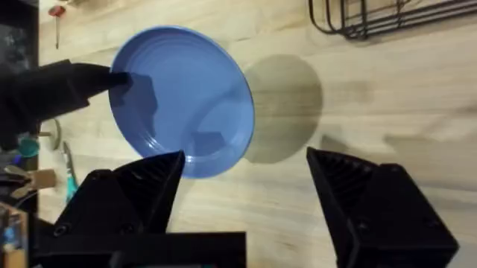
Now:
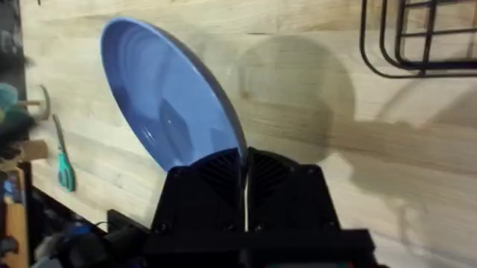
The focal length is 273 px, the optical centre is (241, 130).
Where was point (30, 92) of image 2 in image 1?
[42, 126]
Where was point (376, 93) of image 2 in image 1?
[335, 66]
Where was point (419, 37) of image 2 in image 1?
[359, 20]
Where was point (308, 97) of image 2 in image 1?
[285, 80]
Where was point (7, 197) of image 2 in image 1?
[6, 245]
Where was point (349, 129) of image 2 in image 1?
[320, 98]
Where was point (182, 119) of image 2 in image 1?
[186, 78]
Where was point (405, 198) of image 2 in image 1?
[371, 145]
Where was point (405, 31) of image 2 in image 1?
[349, 18]
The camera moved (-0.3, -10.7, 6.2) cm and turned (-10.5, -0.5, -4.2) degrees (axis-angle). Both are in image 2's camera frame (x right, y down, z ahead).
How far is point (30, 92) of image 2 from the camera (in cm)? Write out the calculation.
Same point in image 1: (42, 126)
Lens distortion: small
Corrected for the turn = (42, 126) rotated by (10.5, 0.5, 4.2) degrees = (43, 61)
Disparity in y = 61 - 92 = -31 px
Pixels from centre = 61 - 130 = -69 px
Depth = (focal length · move down - pixels from centre · move ahead) / disparity = (273 · (-10.7) - (-69) · 6.2) / (-31) = (-2921.1 - (-427.8)) / (-31) = -2493.3 / (-31) = 80.4 cm
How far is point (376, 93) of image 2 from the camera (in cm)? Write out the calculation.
Same point in image 1: (335, 66)
Lens distortion: small
Corrected for the turn = (335, 66) rotated by (10.5, 0.5, 4.2) degrees = (350, 18)
Disparity in y = 18 - 93 = -75 px
Pixels from centre = 18 - 130 = -112 px
Depth = (focal length · move down - pixels from centre · move ahead) / disparity = (273 · (-10.7) - (-112) · 6.2) / (-75) = (-2921.1 - (-694.4)) / (-75) = -2226.7 / (-75) = 29.7 cm
